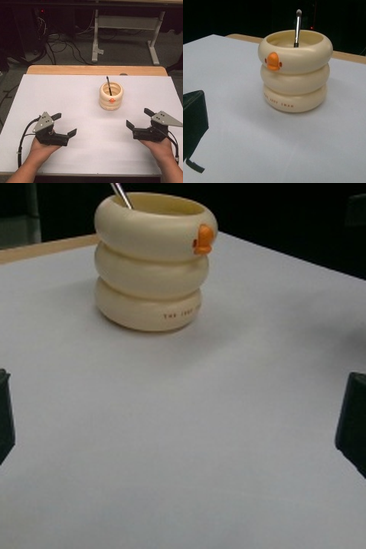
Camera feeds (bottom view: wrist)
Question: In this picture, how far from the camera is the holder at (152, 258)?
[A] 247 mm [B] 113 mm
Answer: A

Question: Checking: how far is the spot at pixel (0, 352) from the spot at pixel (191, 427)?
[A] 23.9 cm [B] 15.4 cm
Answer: B

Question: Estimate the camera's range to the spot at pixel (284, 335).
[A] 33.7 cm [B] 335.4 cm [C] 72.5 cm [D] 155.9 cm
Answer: A

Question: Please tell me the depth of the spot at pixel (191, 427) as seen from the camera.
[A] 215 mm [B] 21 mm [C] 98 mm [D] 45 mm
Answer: A

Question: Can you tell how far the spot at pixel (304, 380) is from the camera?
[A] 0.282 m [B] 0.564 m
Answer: A

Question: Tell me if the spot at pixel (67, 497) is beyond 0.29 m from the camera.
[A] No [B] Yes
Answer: A

